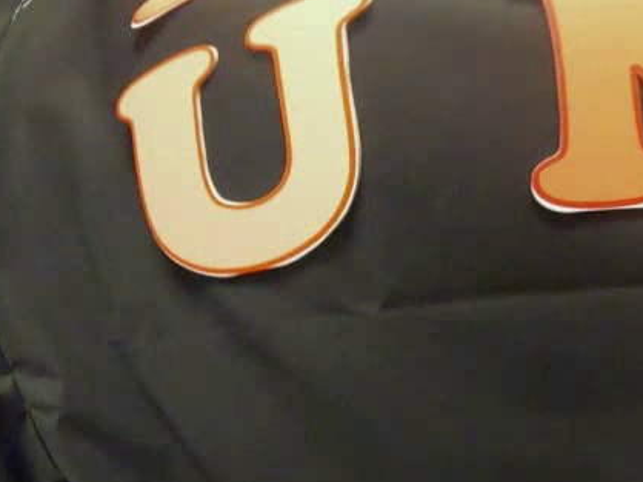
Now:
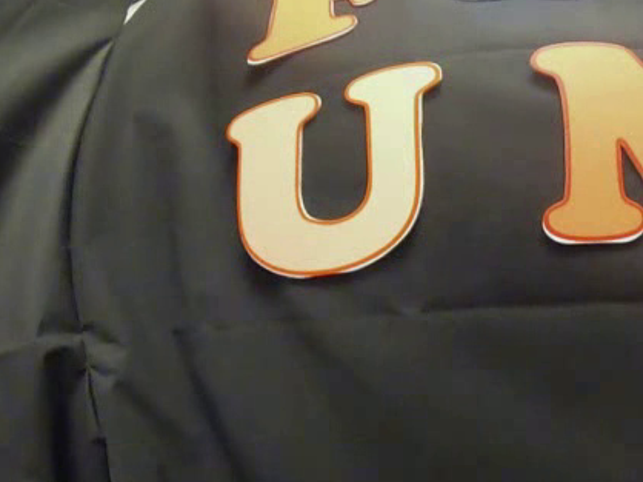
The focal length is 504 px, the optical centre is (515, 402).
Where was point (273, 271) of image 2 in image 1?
[195, 271]
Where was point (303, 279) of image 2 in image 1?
[232, 278]
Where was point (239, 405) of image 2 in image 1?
[196, 423]
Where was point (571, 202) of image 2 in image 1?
[569, 154]
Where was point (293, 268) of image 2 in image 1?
[217, 266]
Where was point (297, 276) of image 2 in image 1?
[224, 274]
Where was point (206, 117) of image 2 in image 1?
[98, 99]
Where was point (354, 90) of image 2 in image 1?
[257, 31]
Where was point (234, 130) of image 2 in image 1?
[124, 105]
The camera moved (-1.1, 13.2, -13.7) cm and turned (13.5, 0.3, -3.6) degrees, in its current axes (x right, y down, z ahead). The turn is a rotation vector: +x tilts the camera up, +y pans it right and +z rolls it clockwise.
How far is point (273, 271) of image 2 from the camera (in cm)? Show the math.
In image 1: (195, 271)
Lens distortion: too large to triangulate
Depth ≈ 62.5 cm
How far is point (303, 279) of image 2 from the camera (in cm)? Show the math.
In image 1: (232, 278)
Lens distortion: too large to triangulate
Depth ≈ 62.8 cm
